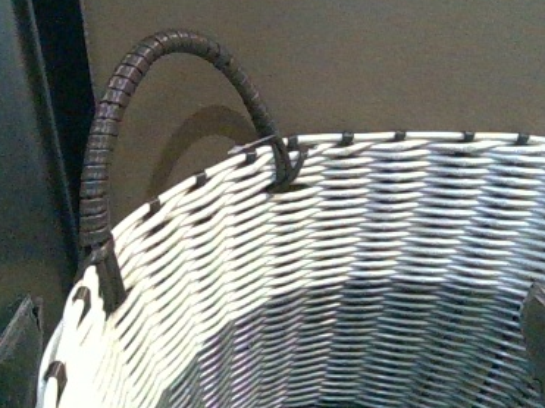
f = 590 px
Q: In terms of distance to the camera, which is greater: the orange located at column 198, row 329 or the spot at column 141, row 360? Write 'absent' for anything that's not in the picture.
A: absent
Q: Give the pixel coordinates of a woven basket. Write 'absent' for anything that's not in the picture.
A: column 366, row 226
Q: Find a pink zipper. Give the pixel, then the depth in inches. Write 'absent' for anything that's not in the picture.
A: absent
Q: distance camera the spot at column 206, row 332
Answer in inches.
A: 14.1
